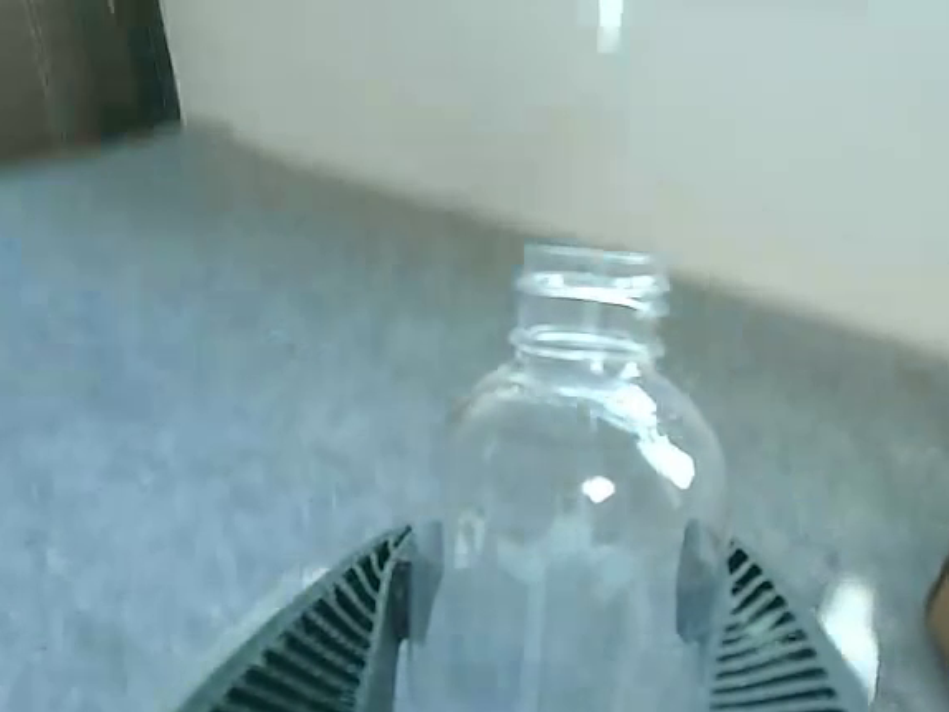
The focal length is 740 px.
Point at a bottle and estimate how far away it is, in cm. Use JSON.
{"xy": [569, 574], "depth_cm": 12.2}
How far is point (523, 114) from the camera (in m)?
0.499
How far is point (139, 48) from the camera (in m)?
0.658
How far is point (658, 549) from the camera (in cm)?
12.3
